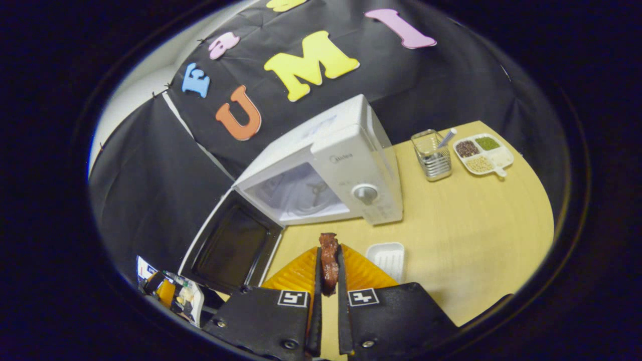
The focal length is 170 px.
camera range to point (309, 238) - 44.9 centimetres
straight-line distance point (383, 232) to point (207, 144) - 122.5 centimetres
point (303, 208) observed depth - 48.5 centimetres
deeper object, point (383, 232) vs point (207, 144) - point (207, 144)
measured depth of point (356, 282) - 7.9 centimetres
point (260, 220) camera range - 45.6 centimetres
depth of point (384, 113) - 56.4 centimetres
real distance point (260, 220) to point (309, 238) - 16.4 centimetres
